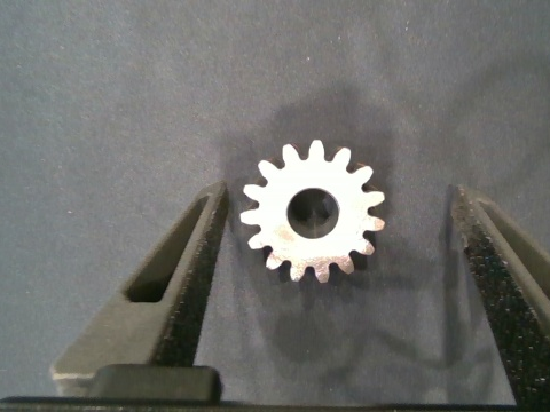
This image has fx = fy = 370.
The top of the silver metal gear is one inch above the table.
